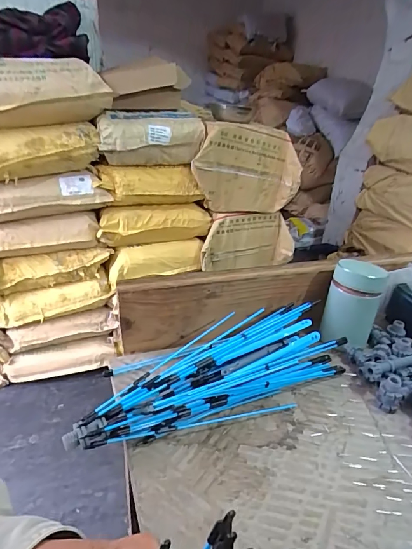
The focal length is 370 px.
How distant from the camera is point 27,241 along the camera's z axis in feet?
4.074

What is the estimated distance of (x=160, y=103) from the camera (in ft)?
4.253

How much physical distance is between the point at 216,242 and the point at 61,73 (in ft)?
2.553

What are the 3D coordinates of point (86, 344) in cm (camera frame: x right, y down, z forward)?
(-47.6, 27.7, 146.4)

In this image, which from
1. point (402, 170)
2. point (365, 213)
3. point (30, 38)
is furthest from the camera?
point (365, 213)

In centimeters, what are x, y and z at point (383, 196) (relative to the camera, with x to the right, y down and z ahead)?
(94.1, -41.3, 195.1)

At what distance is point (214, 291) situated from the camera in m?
0.464

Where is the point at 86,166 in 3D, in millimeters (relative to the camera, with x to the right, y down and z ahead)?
(-401, -364, 1238)

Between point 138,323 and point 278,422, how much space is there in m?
0.197

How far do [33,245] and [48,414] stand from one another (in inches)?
23.37

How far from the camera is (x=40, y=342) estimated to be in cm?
136.2

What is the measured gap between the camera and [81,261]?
134.0 cm

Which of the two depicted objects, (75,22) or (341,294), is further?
(75,22)

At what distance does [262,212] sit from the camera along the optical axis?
58.87 inches

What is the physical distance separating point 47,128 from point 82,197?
0.760ft

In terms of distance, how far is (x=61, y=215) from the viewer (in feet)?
4.112

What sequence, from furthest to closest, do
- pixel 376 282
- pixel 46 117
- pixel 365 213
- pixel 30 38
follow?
pixel 365 213 → pixel 30 38 → pixel 46 117 → pixel 376 282

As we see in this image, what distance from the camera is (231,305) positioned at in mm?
485

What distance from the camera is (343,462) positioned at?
0.347 meters

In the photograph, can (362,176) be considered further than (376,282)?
Yes

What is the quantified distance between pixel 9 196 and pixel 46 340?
1.769 ft

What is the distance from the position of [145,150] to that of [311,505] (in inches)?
46.23

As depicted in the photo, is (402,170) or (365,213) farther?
(365,213)
